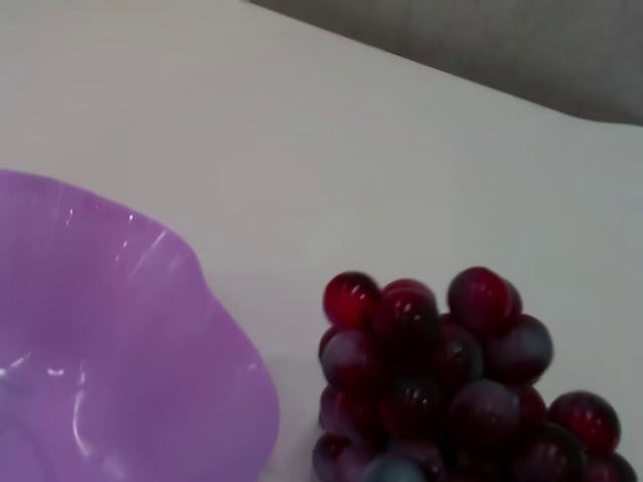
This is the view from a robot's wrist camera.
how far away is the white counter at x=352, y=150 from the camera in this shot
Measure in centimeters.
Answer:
It's about 37.1cm away.
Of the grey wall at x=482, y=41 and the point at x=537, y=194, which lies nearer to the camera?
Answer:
The point at x=537, y=194.
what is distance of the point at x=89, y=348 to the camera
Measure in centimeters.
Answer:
The camera is 23.1cm from the point at x=89, y=348.
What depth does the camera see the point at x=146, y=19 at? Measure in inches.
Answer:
About 18.2in.
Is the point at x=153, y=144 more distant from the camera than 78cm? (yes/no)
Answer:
No.
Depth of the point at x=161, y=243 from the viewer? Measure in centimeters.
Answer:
It's 22.5cm away.
